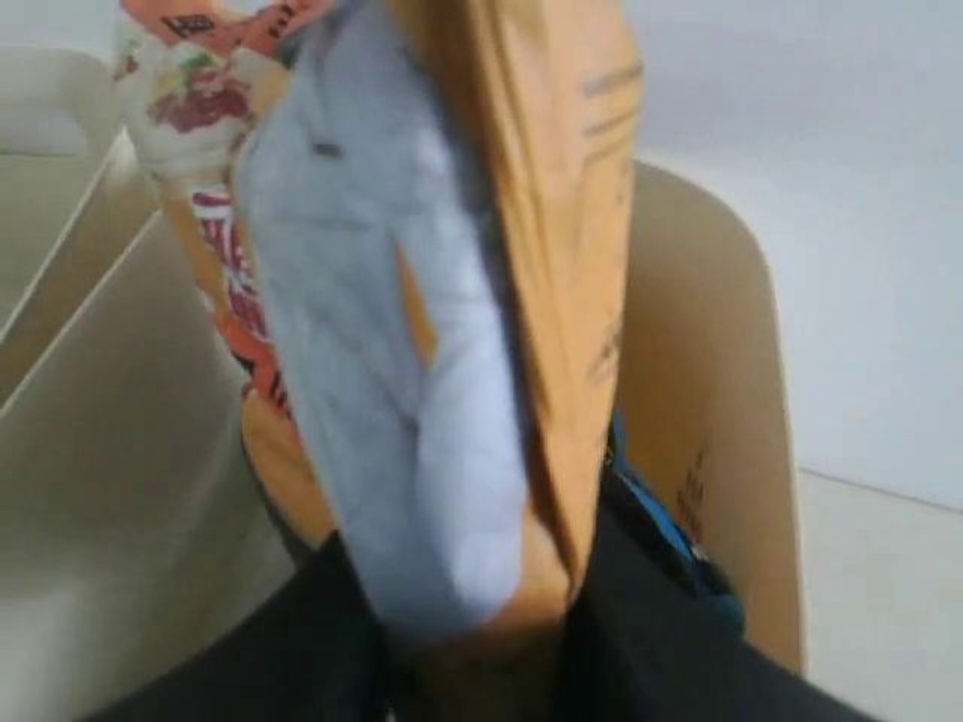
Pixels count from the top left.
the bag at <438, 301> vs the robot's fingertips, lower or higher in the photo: higher
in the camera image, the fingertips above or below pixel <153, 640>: above
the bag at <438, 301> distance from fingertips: 0.066 metres
